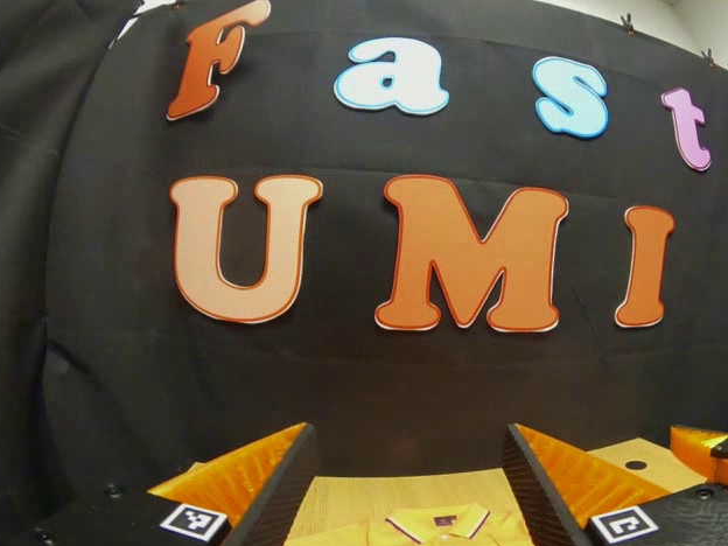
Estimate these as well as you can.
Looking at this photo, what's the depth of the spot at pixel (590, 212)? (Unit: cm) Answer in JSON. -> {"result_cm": 69.3}
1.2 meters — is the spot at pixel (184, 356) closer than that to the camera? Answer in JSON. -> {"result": true}
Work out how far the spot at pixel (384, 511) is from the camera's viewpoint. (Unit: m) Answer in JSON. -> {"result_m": 0.574}
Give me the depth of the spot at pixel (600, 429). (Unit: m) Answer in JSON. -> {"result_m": 0.708}
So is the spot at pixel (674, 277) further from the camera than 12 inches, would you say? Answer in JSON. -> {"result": true}
